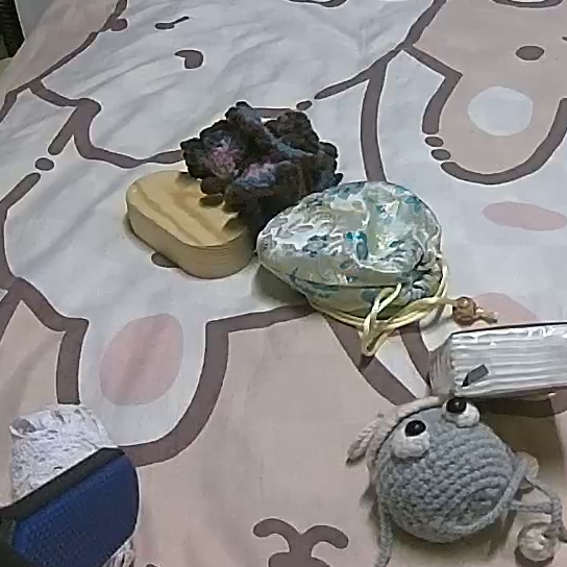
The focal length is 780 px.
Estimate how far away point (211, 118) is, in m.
0.55
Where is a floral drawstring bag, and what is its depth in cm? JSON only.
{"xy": [350, 250], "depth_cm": 37.1}
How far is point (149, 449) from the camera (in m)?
0.32
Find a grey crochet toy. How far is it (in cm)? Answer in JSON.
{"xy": [449, 469], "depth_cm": 26.9}
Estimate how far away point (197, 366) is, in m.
0.36
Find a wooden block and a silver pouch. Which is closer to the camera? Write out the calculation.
Wooden block: pixel (189, 229), depth: about 41.6 cm
Silver pouch: pixel (517, 356), depth: about 28.4 cm
Depths: 28.4 < 41.6
Closer to the camera: silver pouch
